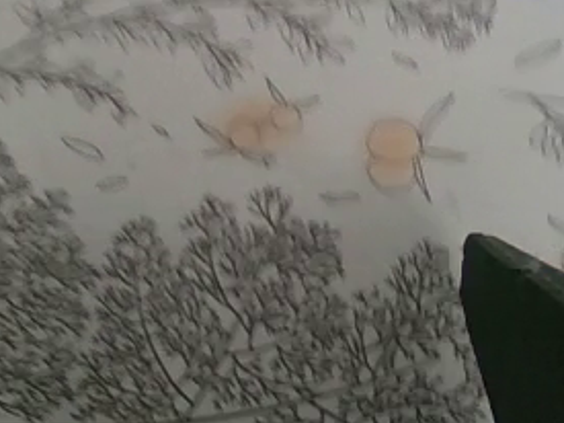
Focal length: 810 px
point column 273, row 276 range from camera (centimetres): 16.1
distance camera to point column 193, row 165 (centimetres): 16.3
distance between point column 130, row 208 and point column 394, row 46 (centimetres): 6.5
point column 89, row 395 → point column 122, row 206 length (centimetres): 3.7
point column 130, row 208 depth (from camera) (centimetres): 16.1
point column 89, row 395 depth estimate (centimetres): 15.4
distance between point column 472, row 309 and point column 193, row 165 (centimetres): 6.0
point column 122, row 206 z distance from camera (centimetres): 16.0
